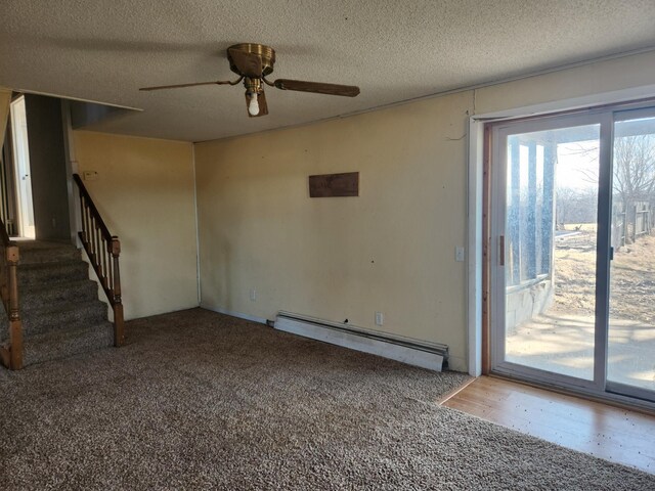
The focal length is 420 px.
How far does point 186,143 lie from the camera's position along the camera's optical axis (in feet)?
19.0

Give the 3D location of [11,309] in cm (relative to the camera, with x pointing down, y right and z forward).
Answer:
(55, -271, 358)

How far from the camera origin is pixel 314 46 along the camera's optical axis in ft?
7.78

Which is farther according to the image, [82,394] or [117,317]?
[117,317]

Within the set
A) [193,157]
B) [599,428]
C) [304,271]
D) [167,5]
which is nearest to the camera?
[167,5]

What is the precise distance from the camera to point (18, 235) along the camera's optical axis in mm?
6652

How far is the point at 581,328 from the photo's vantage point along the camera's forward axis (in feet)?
10.0

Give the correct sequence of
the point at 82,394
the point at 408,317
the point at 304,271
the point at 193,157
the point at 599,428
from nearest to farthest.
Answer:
the point at 599,428
the point at 82,394
the point at 408,317
the point at 304,271
the point at 193,157

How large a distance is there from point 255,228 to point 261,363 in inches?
74.8

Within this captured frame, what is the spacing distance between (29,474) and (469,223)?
3.21 m

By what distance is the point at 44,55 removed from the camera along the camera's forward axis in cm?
245

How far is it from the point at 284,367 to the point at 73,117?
3.75 metres

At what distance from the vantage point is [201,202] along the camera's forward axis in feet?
19.2

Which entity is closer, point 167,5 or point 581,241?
point 167,5

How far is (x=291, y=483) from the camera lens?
81.4 inches

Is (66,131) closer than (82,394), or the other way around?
(82,394)

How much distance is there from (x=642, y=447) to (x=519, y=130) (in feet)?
7.25

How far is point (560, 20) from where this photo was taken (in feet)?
6.87

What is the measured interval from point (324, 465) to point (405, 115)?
110 inches

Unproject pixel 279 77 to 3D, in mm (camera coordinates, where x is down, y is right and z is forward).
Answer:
(-1171, -331, 2902)

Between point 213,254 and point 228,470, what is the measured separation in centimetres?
387

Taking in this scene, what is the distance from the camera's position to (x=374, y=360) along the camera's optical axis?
374 centimetres

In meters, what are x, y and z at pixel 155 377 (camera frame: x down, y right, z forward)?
(1.08, -1.41, 3.40)
